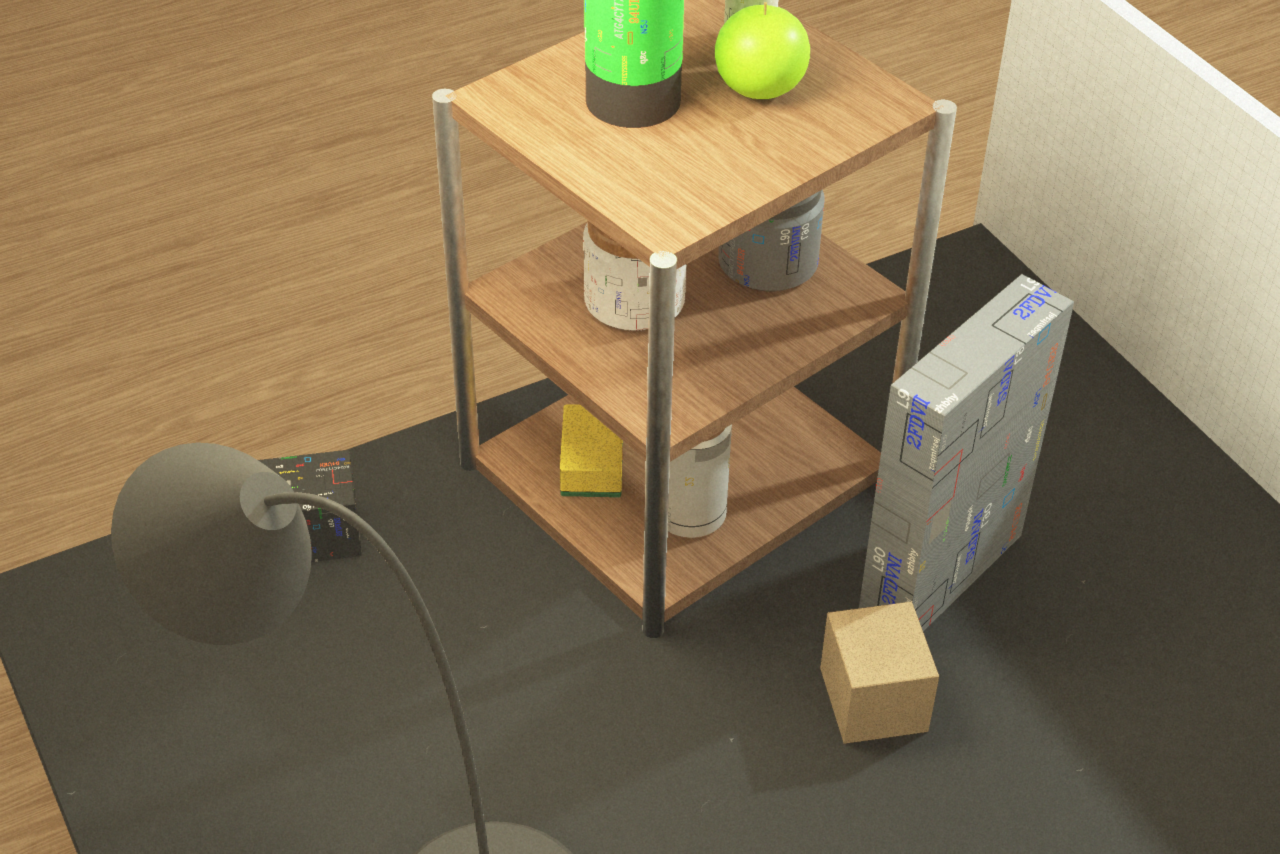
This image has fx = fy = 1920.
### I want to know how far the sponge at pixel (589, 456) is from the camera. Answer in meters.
1.75

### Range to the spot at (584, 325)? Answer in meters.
1.64

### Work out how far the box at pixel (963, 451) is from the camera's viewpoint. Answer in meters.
1.54

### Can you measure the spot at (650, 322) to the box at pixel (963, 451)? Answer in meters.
0.29

